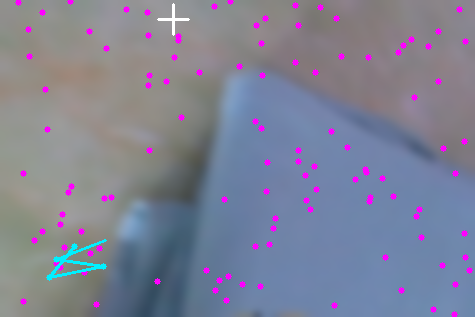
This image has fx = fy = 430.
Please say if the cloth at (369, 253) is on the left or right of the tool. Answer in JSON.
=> {"result": "right"}
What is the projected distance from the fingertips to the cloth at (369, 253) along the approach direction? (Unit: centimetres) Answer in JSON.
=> {"result_cm": 12.6}
